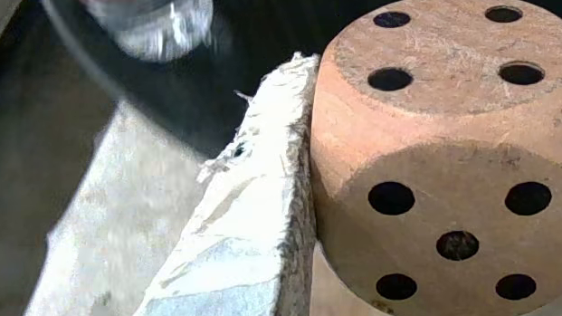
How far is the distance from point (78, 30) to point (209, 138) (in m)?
0.138

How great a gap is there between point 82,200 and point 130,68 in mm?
552

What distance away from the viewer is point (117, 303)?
80.9cm

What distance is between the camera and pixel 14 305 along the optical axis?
0.858 meters

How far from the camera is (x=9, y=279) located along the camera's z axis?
880mm

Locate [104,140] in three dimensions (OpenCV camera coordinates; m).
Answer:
(-0.257, -0.028, 0.940)

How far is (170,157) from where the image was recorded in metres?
0.890

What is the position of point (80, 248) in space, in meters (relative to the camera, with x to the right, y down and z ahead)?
(-0.264, 0.120, 0.866)

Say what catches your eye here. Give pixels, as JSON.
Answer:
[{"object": "beige die", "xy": [458, 164]}]

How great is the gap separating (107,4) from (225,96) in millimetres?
81

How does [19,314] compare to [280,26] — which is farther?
[19,314]

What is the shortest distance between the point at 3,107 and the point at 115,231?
1.098ft

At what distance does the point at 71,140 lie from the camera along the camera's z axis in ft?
3.145

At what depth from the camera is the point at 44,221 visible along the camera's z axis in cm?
90.4

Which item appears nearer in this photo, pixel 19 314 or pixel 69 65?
pixel 19 314

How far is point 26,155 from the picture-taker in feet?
3.190

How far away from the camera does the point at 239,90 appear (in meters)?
0.362

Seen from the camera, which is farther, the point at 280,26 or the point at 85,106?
the point at 85,106
